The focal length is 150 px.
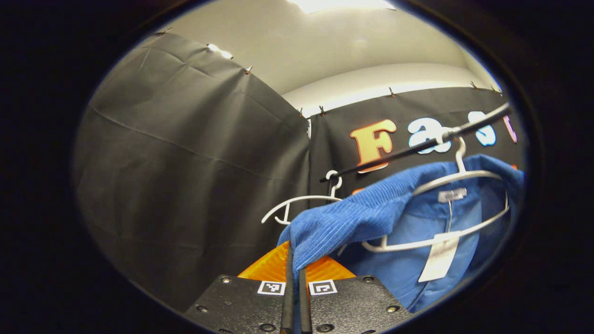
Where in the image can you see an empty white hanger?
[301, 199]

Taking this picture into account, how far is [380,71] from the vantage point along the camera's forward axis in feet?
4.444

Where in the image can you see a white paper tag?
[439, 261]

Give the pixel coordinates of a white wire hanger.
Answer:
(467, 231)

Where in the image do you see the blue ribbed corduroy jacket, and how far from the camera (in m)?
(369, 217), 0.109 m

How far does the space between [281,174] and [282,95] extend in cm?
200.8

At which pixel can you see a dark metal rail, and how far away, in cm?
[420,146], 20.9 cm

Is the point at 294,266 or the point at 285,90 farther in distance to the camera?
the point at 285,90

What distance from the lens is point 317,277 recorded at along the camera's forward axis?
72 mm

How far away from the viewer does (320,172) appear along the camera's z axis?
35.68 inches

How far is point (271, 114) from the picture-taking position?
0.814m

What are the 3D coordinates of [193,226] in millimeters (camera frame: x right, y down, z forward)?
(-349, 227, 382)

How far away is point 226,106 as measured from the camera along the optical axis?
0.578 meters

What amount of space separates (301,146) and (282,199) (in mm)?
426

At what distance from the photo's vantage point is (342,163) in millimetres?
827

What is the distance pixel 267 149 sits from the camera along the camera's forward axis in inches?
29.18

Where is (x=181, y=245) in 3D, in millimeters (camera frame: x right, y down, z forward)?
(-382, 292, 317)

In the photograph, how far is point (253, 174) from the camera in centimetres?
64.2

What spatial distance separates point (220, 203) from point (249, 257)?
0.964ft

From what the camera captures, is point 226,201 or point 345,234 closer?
point 345,234

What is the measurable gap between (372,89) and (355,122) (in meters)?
1.005
